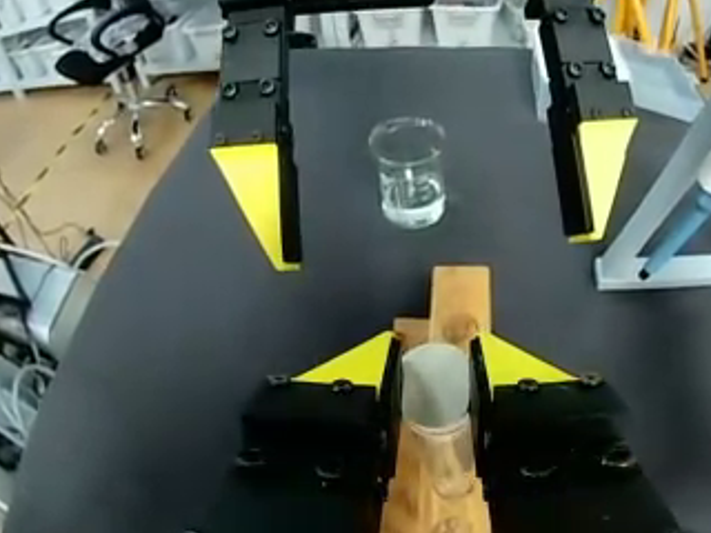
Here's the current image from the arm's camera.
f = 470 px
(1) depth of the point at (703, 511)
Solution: That's 0.224 meters.
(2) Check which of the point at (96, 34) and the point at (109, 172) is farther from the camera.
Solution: The point at (109, 172) sits farther back.
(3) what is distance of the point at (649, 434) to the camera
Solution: 0.271 meters from the camera.
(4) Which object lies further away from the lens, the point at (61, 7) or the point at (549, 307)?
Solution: the point at (61, 7)
